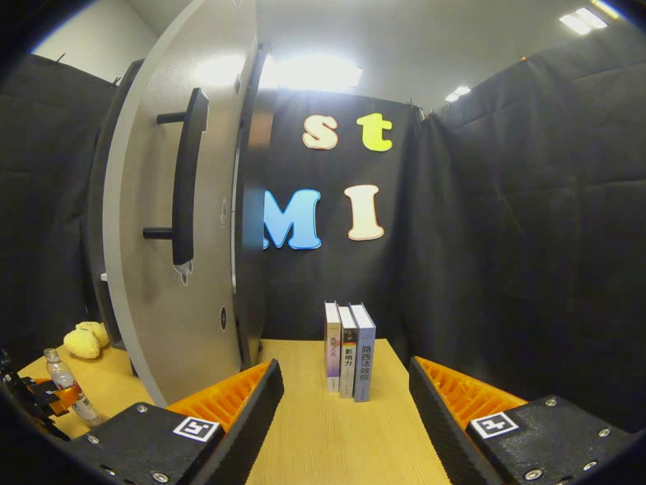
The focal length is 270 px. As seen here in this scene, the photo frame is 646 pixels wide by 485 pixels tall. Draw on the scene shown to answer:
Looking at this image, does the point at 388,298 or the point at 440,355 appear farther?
the point at 388,298

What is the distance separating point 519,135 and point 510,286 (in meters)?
0.577

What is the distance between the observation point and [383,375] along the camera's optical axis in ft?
2.252

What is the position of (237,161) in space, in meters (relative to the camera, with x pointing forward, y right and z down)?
(0.475, -0.168, -0.176)

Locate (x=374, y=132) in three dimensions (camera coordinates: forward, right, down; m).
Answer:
(1.302, 0.270, -0.673)

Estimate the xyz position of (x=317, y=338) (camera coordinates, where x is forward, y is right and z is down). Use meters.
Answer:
(1.141, -0.032, 0.494)

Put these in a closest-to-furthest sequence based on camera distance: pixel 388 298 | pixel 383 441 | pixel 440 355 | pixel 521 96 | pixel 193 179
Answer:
pixel 193 179 < pixel 383 441 < pixel 521 96 < pixel 440 355 < pixel 388 298

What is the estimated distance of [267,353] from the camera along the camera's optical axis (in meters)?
0.824

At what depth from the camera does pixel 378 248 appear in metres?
1.201

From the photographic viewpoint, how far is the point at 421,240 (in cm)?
111.0

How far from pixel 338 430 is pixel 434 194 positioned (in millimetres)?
1106

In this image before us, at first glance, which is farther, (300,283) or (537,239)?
(300,283)

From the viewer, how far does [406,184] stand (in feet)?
4.127

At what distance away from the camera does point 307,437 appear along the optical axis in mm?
429

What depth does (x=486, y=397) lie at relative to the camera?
0.081 m

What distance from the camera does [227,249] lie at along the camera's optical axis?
469 mm

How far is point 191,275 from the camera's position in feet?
0.901

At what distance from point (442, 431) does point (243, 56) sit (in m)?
0.581

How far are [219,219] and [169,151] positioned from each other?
0.737 ft

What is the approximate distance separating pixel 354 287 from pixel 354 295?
0.038 m

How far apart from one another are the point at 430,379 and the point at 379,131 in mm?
1442

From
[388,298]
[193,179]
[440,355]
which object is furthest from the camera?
[388,298]
